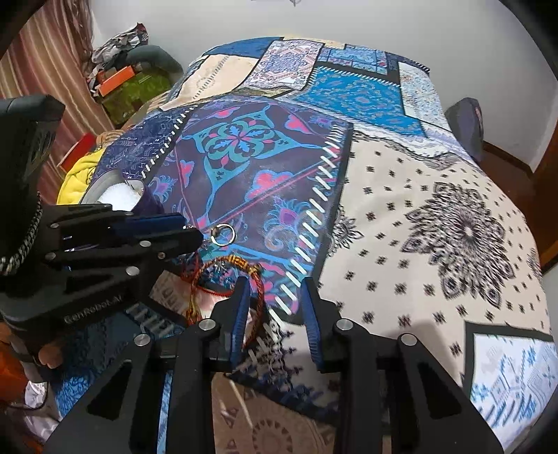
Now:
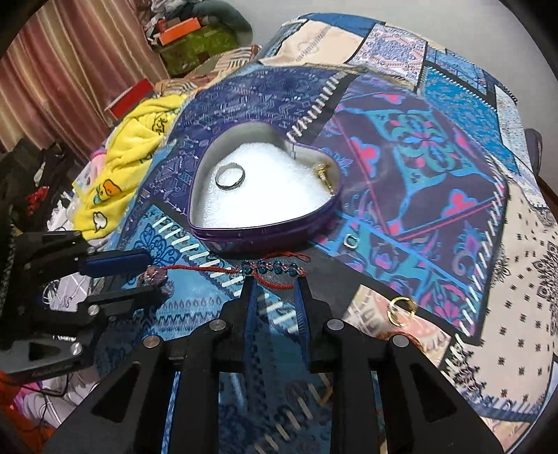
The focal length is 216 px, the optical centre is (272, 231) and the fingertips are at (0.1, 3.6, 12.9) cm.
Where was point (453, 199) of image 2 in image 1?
[258, 181]
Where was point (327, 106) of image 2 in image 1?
[173, 140]
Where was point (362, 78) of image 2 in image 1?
[208, 104]
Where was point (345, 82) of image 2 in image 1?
[190, 114]
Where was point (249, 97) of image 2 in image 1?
[129, 148]
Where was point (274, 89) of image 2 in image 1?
[146, 136]
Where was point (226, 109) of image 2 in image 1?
[113, 162]
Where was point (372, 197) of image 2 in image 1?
[185, 202]
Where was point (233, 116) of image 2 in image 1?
[115, 166]
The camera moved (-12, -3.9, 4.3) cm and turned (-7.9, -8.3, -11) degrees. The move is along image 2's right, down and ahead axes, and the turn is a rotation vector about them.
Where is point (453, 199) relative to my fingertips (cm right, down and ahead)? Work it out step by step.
In image 1: (258, 181)
Lens distortion: too large to triangulate
Depth by eye ≈ 12.6 cm
Right of the camera ≈ 14.5 cm
Down from the camera ≈ -2.5 cm
From the fingertips = (right, down, depth) - fingertips = (14.5, -2.5, 12.6) - (0.1, 3.6, 12.9) = (14.4, -6.1, -0.3) cm
Would closing now pinch that exact spot? no
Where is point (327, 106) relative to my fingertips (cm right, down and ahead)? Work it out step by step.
In image 1: (173, 140)
Lens distortion: too large to triangulate
Depth by eye ≈ 18.5 cm
Right of the camera ≈ 5.6 cm
Down from the camera ≈ -12.4 cm
From the fingertips = (right, down, depth) - fingertips = (5.6, -12.4, 18.5) - (0.1, 3.6, 12.9) = (5.5, -16.0, 5.6) cm
Would closing now pinch that exact spot? no
